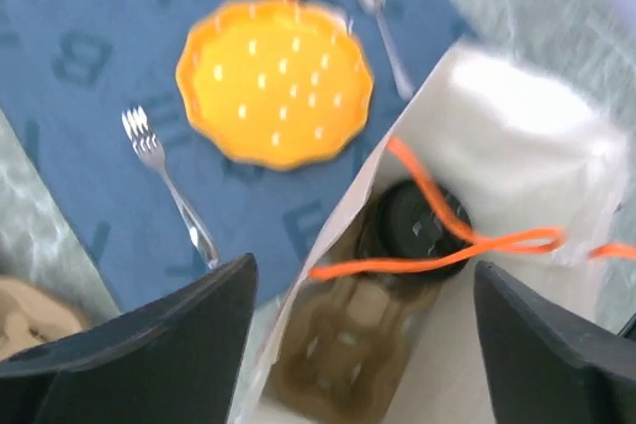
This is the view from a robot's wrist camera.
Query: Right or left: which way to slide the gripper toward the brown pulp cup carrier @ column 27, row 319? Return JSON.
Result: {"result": "left"}
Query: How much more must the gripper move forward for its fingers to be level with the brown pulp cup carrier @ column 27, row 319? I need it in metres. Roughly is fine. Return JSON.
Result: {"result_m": 0.08}
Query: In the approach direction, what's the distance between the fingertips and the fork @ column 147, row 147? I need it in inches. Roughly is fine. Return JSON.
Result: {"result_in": 10}
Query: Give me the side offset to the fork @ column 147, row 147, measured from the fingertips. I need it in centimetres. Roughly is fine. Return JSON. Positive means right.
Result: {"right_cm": -22}
